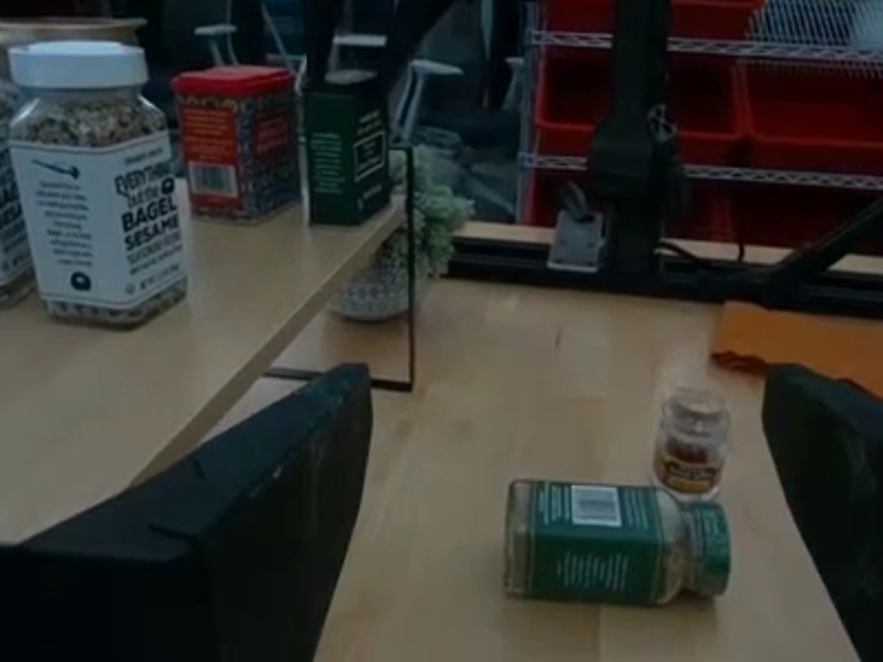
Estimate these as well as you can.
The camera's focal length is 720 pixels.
Q: Is the measured width of the green-lidded jar above 21 mm? (yes/no)
A: Yes.
Q: Which 3D move takes the barcode label at (592, 497) to the green-lidded jar at (612, 543), stated as camera left/right, up/down and forward/back distances? Use millimetres.
A: Right by 7 mm / down by 14 mm / back by 23 mm.
